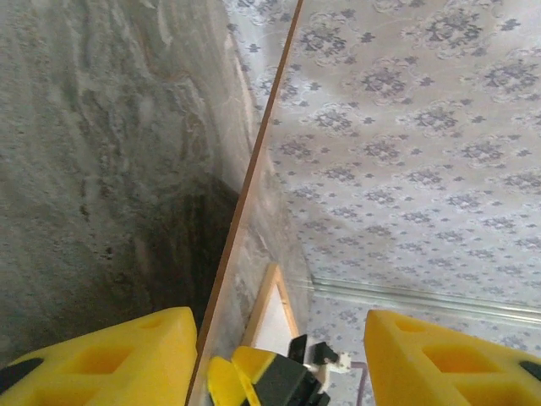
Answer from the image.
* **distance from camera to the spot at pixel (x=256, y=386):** 28.5 centimeters
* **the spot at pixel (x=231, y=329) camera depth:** 41.3 centimeters
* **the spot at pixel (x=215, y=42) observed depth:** 33.5 centimeters
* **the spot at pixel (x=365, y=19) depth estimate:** 33.5 centimeters
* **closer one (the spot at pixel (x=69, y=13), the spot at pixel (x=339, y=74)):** the spot at pixel (x=69, y=13)
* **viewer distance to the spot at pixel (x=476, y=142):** 43.0 centimeters
